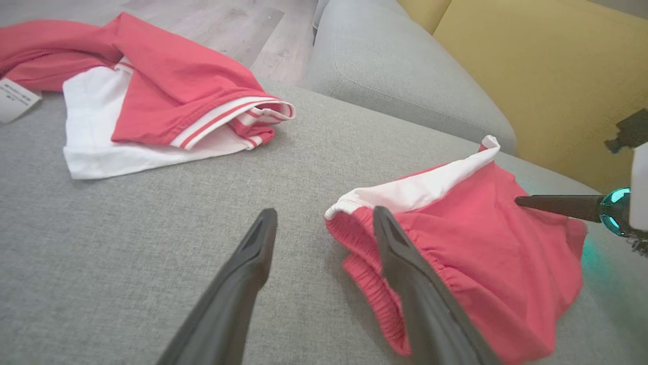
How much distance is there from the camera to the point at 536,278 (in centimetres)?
18.7

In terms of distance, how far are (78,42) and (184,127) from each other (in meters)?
0.150

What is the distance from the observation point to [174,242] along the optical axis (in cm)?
15.3

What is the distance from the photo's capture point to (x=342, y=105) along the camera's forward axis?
351 mm

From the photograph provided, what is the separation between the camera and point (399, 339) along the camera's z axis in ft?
0.468

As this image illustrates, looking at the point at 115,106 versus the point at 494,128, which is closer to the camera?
the point at 115,106

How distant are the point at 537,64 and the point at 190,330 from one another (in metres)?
1.019

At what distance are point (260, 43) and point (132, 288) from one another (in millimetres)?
1574

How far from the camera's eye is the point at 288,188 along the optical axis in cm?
20.7

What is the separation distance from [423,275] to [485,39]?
1.241 meters

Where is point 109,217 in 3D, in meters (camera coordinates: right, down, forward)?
(-0.135, 0.015, 0.152)

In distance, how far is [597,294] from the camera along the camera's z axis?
24.1 centimetres

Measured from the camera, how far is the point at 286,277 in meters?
0.160

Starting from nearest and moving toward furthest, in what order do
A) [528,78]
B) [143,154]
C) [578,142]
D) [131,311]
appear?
[131,311] → [143,154] → [578,142] → [528,78]

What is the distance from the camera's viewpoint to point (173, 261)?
147mm

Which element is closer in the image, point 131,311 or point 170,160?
point 131,311

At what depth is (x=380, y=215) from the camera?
0.096 m

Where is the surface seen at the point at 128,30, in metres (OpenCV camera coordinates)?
(-0.188, -0.158, 0.229)

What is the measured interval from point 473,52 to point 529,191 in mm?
934

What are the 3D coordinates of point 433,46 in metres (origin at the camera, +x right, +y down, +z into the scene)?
(0.432, -0.578, 0.958)

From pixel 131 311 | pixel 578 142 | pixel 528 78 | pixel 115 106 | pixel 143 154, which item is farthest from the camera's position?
pixel 528 78

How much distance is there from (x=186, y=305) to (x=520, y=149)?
866 millimetres

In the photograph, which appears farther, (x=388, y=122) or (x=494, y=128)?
(x=494, y=128)
